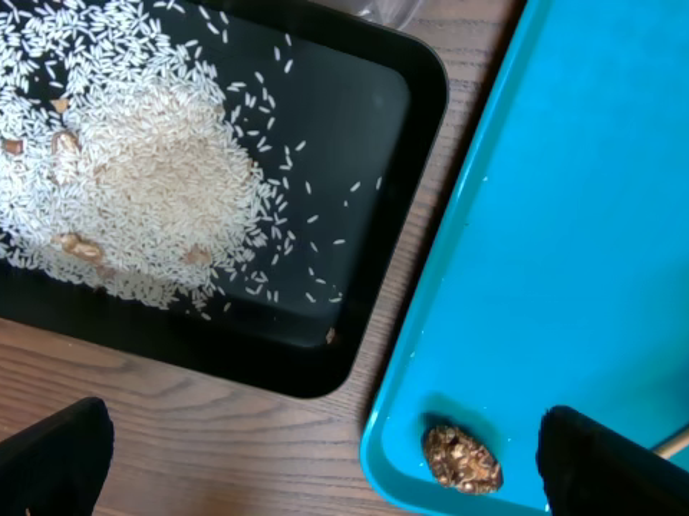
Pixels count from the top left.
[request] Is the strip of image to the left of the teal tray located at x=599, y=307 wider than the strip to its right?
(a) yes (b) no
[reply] (a)
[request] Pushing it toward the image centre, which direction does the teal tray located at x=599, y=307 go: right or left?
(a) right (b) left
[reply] (b)
